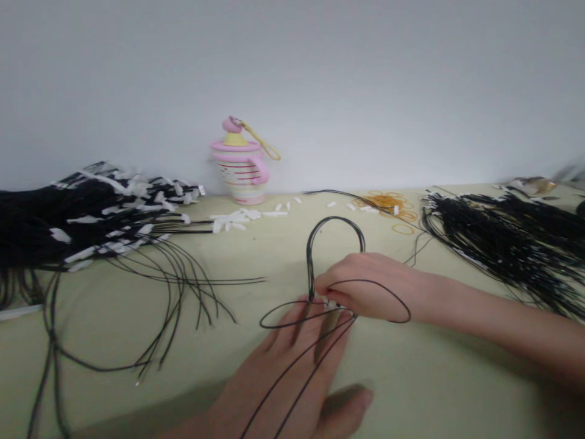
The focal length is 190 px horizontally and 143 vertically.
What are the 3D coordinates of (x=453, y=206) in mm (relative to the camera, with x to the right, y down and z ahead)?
(429, -48, 437)

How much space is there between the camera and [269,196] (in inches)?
20.42

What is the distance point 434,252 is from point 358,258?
23.0 centimetres

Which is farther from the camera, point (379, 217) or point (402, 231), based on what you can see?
point (379, 217)

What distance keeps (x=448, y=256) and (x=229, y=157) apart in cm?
46.9

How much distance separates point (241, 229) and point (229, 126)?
25.1cm

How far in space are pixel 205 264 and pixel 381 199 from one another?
442 mm

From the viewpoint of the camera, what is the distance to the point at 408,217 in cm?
41.0

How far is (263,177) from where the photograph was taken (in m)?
0.397

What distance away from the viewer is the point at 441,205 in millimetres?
441

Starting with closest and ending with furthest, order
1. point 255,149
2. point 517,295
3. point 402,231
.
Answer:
point 517,295, point 402,231, point 255,149

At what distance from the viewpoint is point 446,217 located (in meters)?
0.394

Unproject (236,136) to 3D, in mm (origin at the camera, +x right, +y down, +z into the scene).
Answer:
(-102, -212, 401)

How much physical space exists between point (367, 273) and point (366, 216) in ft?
0.983

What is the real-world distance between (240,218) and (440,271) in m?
0.384

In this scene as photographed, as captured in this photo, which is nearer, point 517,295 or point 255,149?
point 517,295

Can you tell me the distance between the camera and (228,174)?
430mm

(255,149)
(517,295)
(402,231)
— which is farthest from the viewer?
(255,149)

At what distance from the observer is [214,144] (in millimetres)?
414

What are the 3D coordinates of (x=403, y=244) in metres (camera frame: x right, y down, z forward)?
(0.205, 0.061, 0.323)

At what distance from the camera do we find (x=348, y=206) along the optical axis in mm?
466

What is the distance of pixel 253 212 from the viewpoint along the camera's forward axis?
1.472 feet
